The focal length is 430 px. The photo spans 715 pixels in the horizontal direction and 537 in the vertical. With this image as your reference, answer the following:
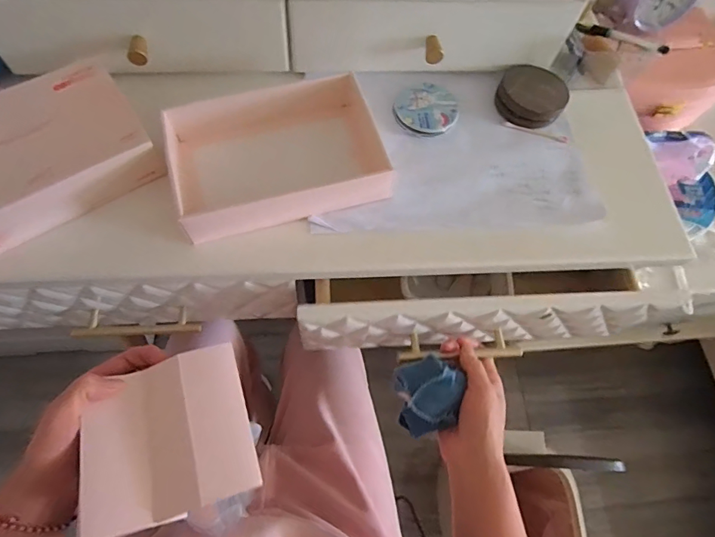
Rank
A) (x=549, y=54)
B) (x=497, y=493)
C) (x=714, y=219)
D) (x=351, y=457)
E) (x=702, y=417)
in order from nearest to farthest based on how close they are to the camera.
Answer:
(x=497, y=493) → (x=549, y=54) → (x=351, y=457) → (x=714, y=219) → (x=702, y=417)

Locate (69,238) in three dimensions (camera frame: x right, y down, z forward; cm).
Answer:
(-28.9, -3.0, 41.6)

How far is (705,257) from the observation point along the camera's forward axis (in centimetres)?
60.4

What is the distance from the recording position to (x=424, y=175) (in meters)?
0.439

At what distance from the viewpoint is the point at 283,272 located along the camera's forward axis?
1.356 feet

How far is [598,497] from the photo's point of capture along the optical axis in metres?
1.106

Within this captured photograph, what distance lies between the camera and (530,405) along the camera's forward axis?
1.138m

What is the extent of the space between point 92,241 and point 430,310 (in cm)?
35.3

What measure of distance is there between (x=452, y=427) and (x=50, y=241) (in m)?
0.438

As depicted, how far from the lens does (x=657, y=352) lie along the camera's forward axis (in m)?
1.153

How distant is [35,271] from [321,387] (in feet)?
1.220

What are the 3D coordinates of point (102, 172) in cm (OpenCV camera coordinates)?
(-22.6, -8.5, 36.8)

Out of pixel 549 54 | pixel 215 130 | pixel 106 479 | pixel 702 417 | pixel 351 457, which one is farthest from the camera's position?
pixel 702 417

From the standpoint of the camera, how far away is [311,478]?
520 millimetres

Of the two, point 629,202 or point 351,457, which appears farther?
point 351,457

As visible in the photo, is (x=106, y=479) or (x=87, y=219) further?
(x=87, y=219)

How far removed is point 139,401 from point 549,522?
30.76 inches

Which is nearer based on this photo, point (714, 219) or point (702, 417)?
point (714, 219)

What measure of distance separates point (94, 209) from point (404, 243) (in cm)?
30.1

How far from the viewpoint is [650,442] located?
44.32 inches

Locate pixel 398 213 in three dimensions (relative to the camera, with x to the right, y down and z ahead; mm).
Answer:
(40, -55, 423)

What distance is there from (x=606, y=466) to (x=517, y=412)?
0.509m

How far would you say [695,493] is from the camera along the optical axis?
3.407 ft
